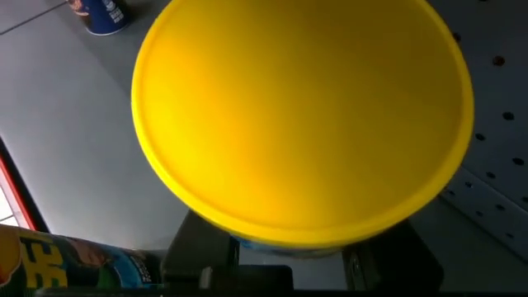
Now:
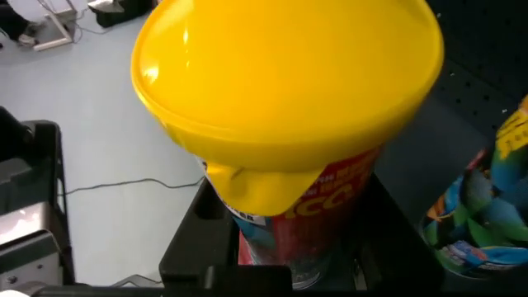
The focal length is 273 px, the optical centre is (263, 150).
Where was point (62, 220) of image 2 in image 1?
out of view
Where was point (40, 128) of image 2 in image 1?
out of view
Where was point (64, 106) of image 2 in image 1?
out of view
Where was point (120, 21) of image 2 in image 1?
out of view
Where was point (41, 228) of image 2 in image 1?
out of view
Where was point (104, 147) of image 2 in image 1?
out of view
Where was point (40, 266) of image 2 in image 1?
out of view
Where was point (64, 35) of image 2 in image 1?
out of view
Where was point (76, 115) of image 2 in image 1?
out of view
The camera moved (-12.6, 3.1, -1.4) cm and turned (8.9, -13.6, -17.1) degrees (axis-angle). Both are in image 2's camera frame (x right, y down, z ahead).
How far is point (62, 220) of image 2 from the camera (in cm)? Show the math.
Match in image 1: out of view, so can't triangulate
Depth by eye ≈ 41.6 cm
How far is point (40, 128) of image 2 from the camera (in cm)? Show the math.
Match in image 1: out of view, so can't triangulate
Depth by eye ≈ 48.9 cm
